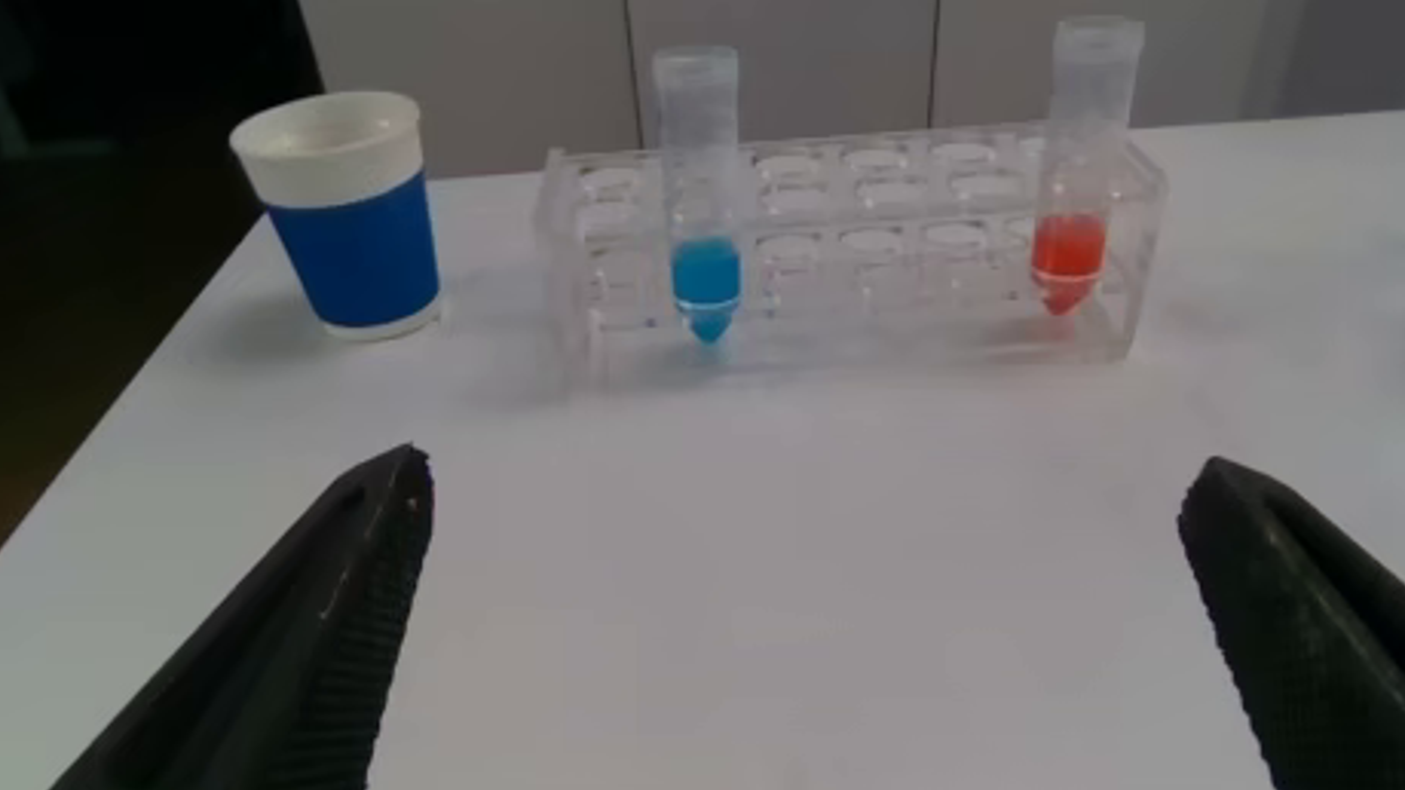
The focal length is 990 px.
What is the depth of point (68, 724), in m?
0.29
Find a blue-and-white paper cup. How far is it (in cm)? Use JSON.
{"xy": [335, 157], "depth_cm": 39.5}
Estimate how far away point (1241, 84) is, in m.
1.07
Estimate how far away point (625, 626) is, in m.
0.31
